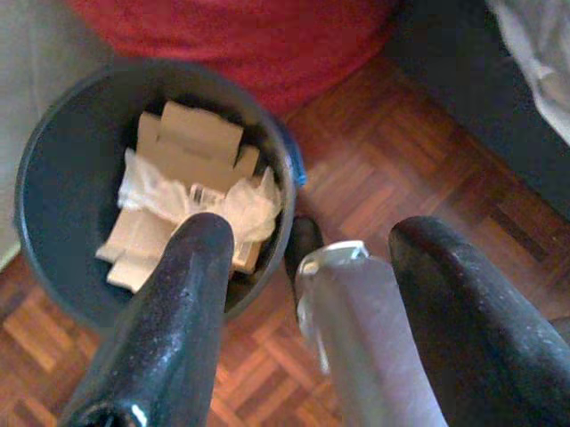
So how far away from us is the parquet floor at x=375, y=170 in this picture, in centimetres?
Roughly 63.1 centimetres.
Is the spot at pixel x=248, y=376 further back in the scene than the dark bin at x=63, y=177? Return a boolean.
true
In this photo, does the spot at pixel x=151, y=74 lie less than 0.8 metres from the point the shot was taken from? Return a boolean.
true
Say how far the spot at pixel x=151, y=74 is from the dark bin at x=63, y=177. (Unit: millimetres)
162 millimetres or so.
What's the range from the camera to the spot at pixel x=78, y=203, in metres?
I'd estimate 0.453 metres.
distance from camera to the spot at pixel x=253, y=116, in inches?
Looks like 15.9 inches.
